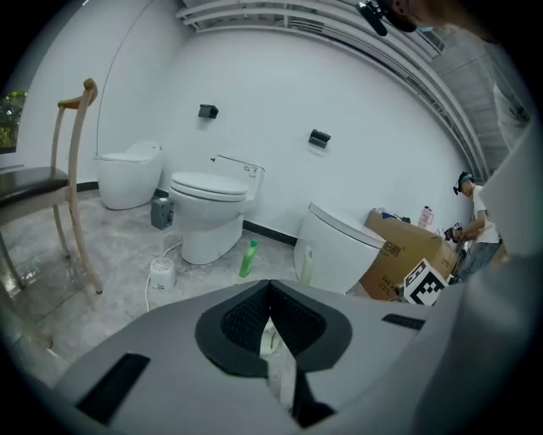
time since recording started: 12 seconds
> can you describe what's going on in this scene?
it's a room with white walls and a grey floor, with several white toilets lined up along the wall. there's a wooden chair on the left, a green bottle on the floor, and a big cardboard box on the right. a person wearing something on their head is standing near the box.
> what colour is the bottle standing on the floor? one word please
green
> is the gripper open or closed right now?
i can't tell for sure from this view.
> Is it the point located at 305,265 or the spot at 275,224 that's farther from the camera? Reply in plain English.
The spot at 275,224 is the farther one.
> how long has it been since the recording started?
12 seconds
